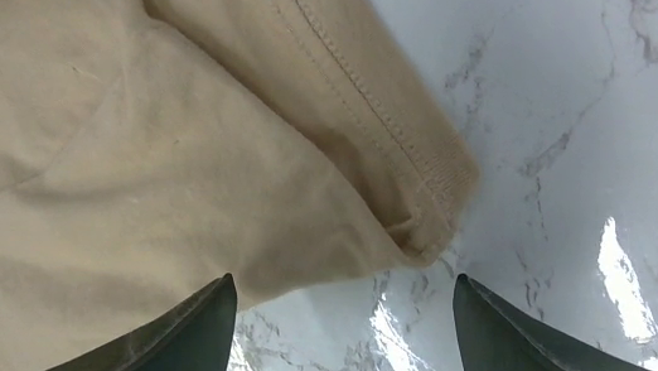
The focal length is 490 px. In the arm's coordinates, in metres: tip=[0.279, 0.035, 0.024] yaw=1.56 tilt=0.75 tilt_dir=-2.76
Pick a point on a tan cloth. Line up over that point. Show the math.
Tan cloth: pixel (185, 104)
Going straight down, the gripper lands at: (355, 281)
Offset right in the picture ≈ -0.061 m
Offset up in the picture ≈ 0.056 m
Picture right, in the arm's axes = (cos(yaw), sin(yaw)) = (cos(1.56), sin(1.56)) = (0.011, 1.000)
Picture up, in the arm's axes = (-sin(yaw), cos(yaw)) = (-1.000, 0.011)
Move = offset right · picture right + offset up · picture up = -0.061 · (0.011, 1.000) + 0.056 · (-1.000, 0.011) = (-0.057, -0.060) m
Target = tip + move = (0.279, 0.035) + (-0.057, -0.060) = (0.222, -0.025) m
Length of the move = √((-0.057)² + (-0.060)²) = 0.083 m
Lined up already (within 0.02 m)? 0.083 ≥ 0.02, so no
